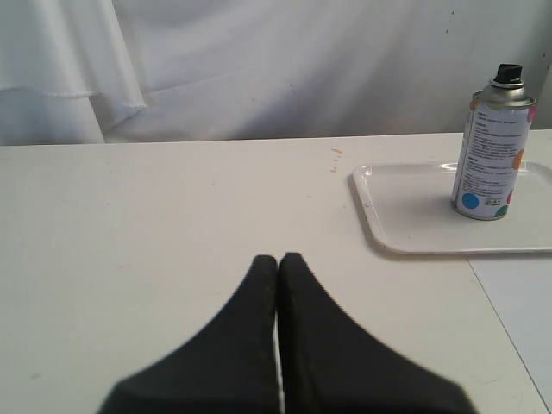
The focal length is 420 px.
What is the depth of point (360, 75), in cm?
79.2
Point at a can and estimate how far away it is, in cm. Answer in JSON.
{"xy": [501, 114], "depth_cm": 41.7}
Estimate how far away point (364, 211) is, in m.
0.50
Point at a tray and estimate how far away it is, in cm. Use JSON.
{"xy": [405, 197], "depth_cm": 52.3}
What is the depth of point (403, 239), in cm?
45.1
